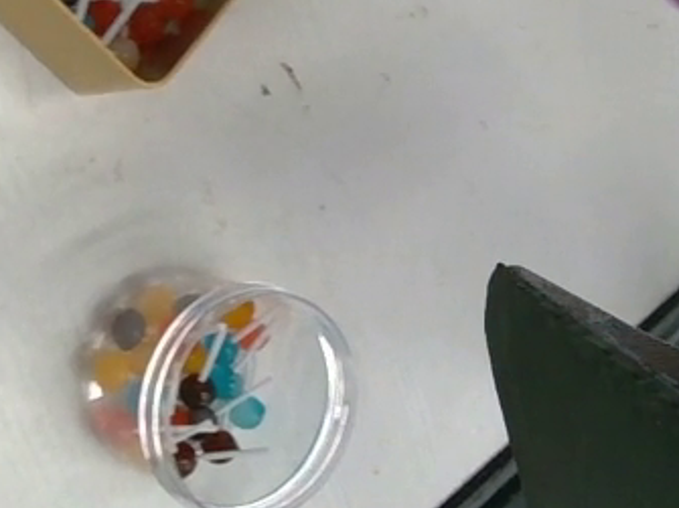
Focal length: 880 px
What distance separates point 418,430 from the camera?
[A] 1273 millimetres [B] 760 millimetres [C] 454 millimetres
[C] 454 millimetres
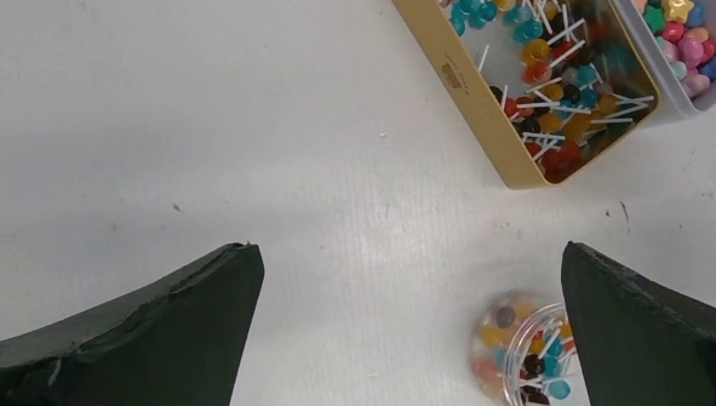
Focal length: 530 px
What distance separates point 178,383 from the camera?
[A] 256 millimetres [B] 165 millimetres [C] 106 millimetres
[C] 106 millimetres
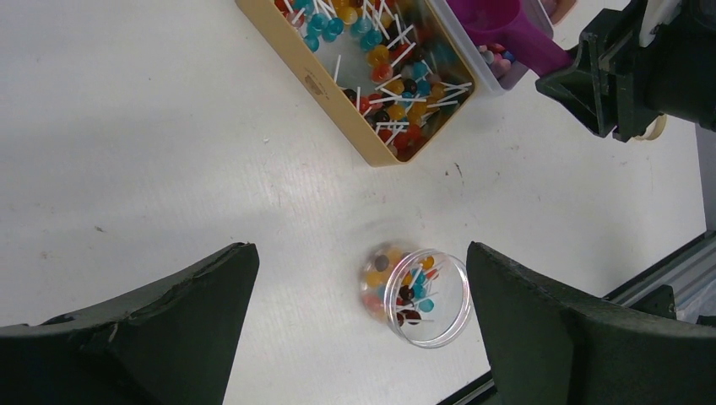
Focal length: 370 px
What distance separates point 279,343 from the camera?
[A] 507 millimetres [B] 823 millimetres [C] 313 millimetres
[C] 313 millimetres
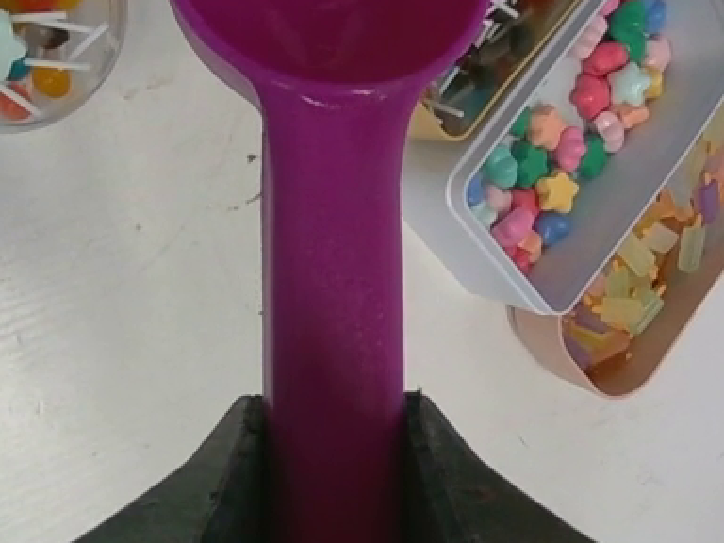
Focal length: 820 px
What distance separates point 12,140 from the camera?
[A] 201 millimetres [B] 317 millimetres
[B] 317 millimetres
